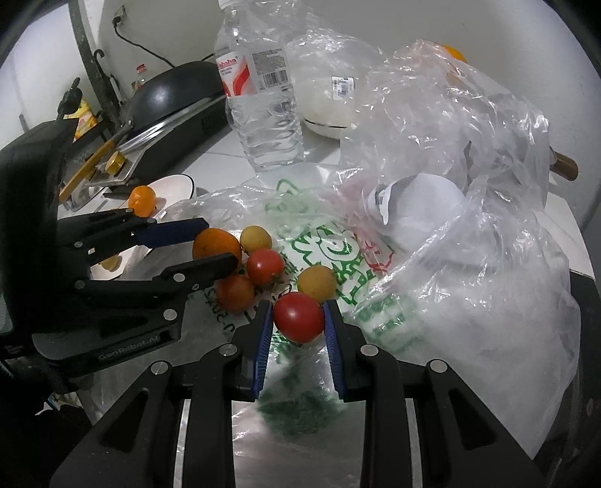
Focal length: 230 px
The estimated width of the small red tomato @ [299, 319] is 24 mm.
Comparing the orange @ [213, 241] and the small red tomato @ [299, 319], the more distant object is the orange.
